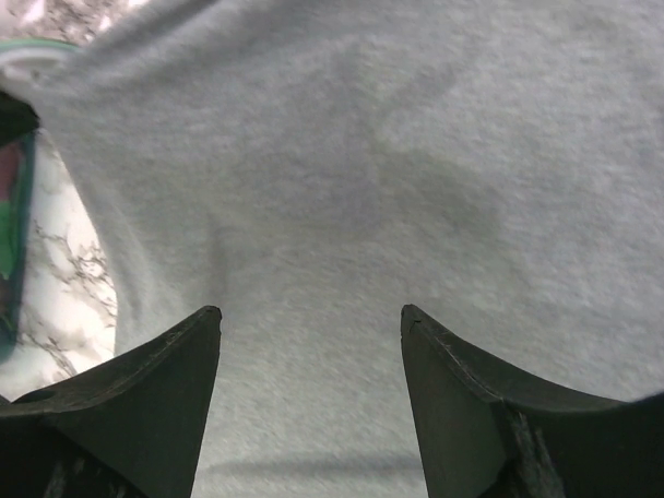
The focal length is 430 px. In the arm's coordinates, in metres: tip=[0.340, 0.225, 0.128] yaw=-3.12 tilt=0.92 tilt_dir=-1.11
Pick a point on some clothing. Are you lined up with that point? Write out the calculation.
Clothing: pixel (523, 214)
Where the gripper would land if it went straight down: (408, 283)
Offset right in the image ~ 0.060 m
Offset up in the image ~ 0.037 m
Image right, in the arm's axes = (cos(yaw), sin(yaw)) = (cos(-3.12), sin(-3.12)) = (-1.000, -0.022)
Image up, in the arm's axes = (-sin(yaw), cos(yaw)) = (0.022, -1.000)
Move = offset right * image right + offset up * image up = 0.060 * (-1.000, -0.022) + 0.037 * (0.022, -1.000) = (-0.059, -0.038) m
New position = tip + move = (0.340, 0.225) + (-0.059, -0.038) = (0.281, 0.187) m
Length of the move = sqrt((-0.059)**2 + (-0.038)**2) = 0.070 m
Lined up (within 0.02 m)? 0.070 >= 0.02, so no
